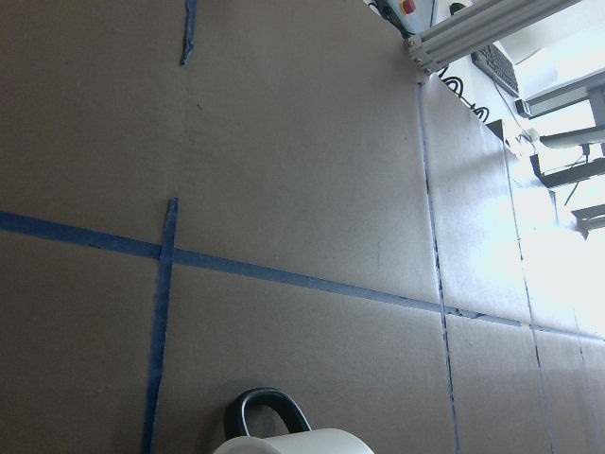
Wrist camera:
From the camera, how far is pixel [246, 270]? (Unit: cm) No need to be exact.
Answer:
It's roughly 33 cm from the lens.
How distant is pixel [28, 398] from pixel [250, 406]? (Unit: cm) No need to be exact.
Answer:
The distance is about 14 cm.
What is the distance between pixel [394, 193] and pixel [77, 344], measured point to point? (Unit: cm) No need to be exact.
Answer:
The distance is about 40 cm.
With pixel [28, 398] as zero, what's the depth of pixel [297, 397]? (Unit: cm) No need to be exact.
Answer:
by 13 cm
